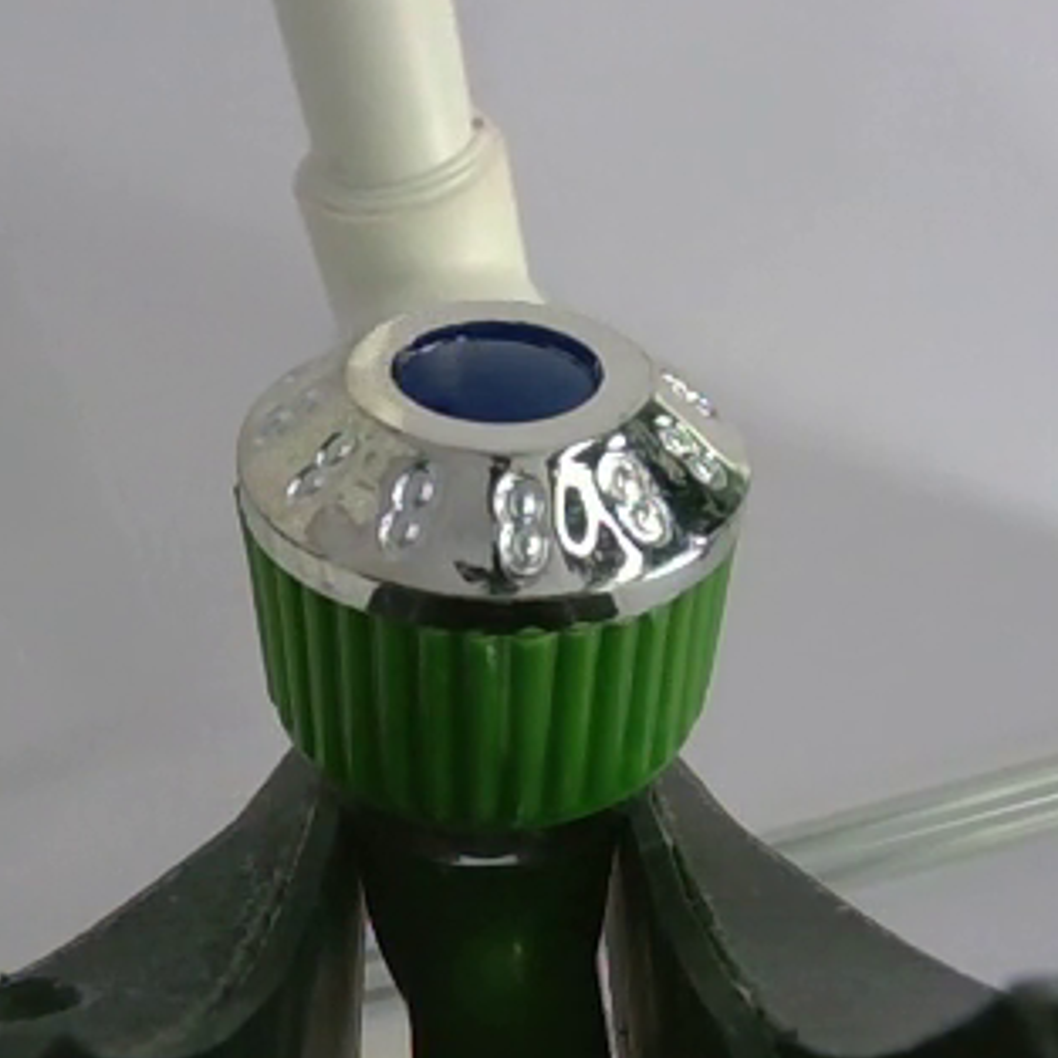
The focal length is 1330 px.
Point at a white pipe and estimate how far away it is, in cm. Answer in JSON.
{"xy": [410, 201], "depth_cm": 21.5}
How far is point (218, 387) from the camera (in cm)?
54.9
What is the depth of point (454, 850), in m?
0.112
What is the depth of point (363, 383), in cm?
10.4
